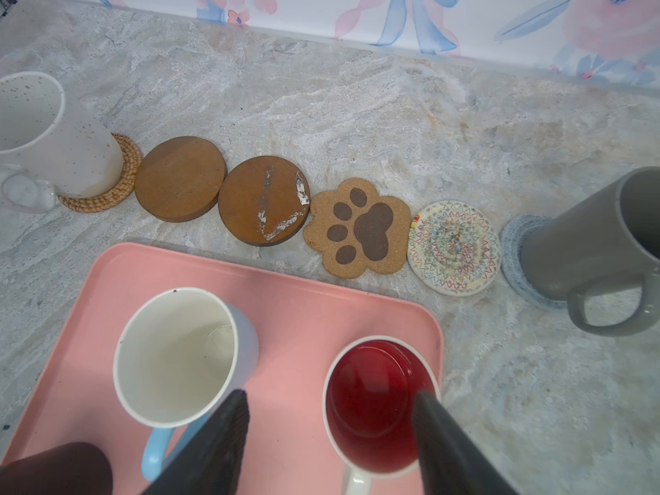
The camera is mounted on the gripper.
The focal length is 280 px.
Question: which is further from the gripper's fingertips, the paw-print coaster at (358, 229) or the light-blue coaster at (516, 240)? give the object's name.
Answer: light-blue coaster

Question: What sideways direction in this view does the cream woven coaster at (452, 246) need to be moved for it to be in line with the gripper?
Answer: left

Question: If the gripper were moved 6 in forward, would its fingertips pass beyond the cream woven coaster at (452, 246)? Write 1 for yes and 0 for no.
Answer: 0

